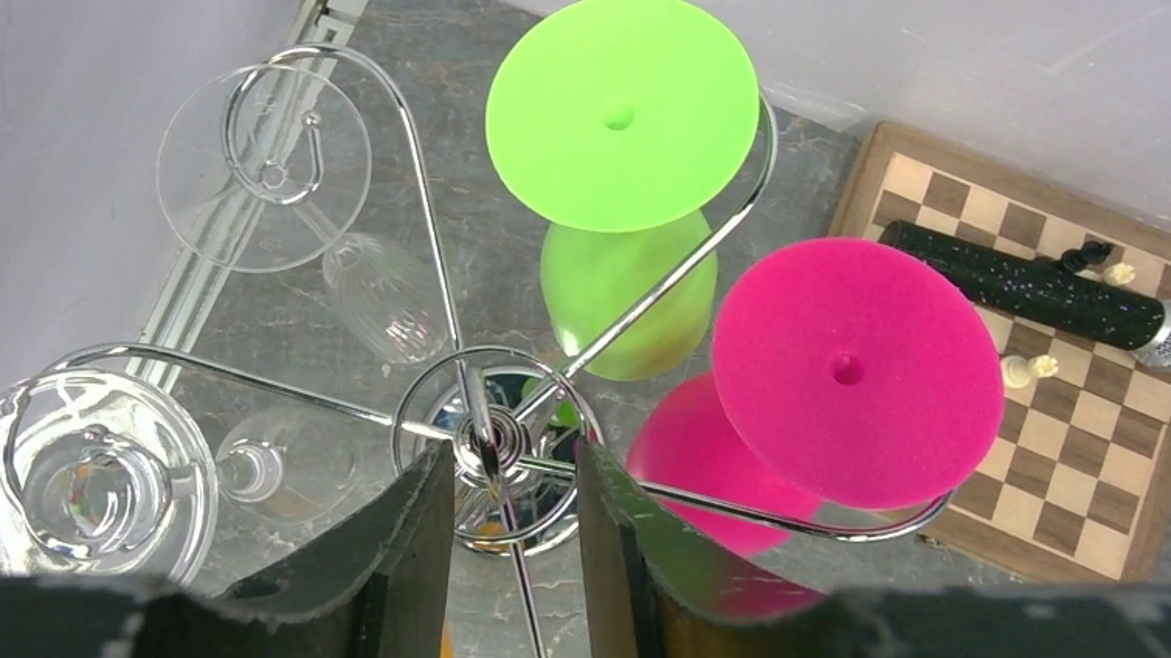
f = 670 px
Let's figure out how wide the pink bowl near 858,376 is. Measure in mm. 74mm
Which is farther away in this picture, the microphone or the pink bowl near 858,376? The microphone
